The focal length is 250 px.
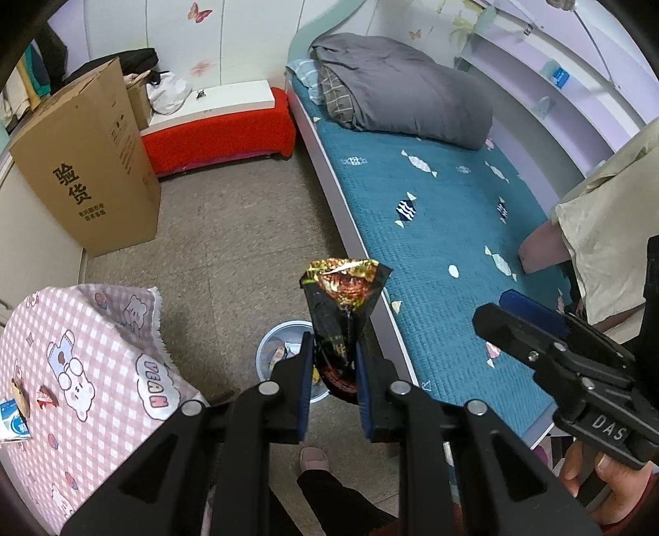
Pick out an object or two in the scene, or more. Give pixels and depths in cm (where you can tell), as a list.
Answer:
- red bench (218, 132): 100.1 cm
- pink checked cloth (82, 371)
- small pale blue trash bin (271, 351)
- black snack wrapper (344, 313): 11.5 cm
- tall cardboard box (86, 165)
- teal quilt (433, 215): 80.0 cm

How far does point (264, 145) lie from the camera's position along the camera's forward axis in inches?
46.85

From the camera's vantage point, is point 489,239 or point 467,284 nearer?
point 467,284

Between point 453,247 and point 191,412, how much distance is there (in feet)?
2.735

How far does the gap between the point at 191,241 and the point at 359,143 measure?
0.857 metres

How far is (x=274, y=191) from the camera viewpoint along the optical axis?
125.2 centimetres

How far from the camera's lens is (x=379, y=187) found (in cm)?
80.3

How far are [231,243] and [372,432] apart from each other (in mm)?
1143

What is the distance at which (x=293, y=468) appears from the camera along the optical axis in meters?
0.760

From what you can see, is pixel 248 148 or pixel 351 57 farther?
pixel 248 148

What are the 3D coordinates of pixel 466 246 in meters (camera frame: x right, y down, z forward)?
(0.460, -0.098, 0.772)

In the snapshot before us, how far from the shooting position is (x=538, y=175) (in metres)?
1.013

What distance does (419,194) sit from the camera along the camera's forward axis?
0.831 metres

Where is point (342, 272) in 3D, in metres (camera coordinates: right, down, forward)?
(0.005, -0.002, 0.121)

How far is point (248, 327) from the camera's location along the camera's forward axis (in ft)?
3.128

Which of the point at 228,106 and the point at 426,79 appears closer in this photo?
the point at 426,79

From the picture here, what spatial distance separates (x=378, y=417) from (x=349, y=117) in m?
1.018

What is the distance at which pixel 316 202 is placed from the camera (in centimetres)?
127.1
